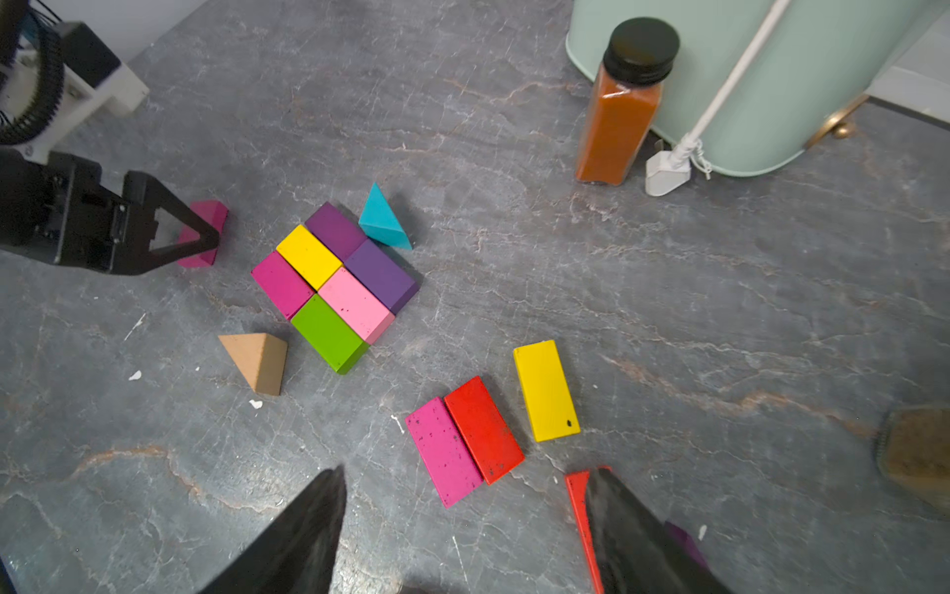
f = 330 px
Between the pink brick seen at (275, 275) and the small pink block seen at (450, 465), the closer to the fingers is the small pink block.
The approach-axis offset between the TCP and the yellow brick seen at (549, 403) is 4.3 inches.
To center on the yellow brick seen at (549, 403), the arm must translate right.
